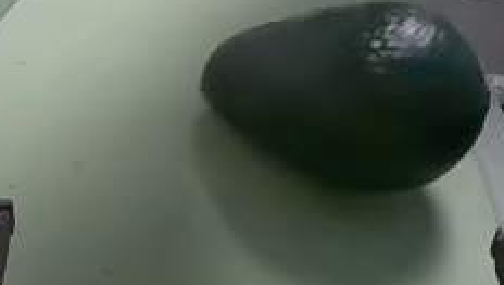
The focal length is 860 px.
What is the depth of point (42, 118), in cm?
31.2
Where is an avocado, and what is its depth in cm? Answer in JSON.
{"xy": [363, 96], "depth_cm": 26.3}
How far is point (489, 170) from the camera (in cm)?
30.0
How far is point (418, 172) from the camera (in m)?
0.274
